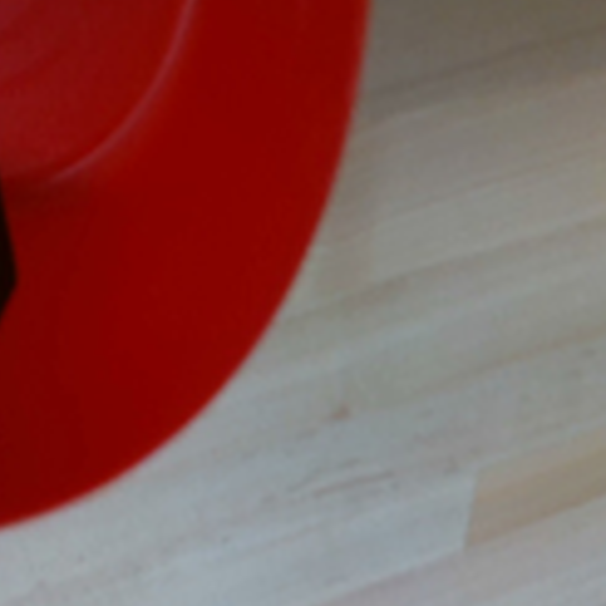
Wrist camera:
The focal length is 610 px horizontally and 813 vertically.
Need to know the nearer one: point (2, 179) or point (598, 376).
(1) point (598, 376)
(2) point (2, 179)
(2) point (2, 179)
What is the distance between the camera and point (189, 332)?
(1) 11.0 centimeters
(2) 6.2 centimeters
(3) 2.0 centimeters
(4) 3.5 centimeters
(1) 11.0 centimeters
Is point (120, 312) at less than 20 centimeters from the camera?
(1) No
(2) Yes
(2) Yes
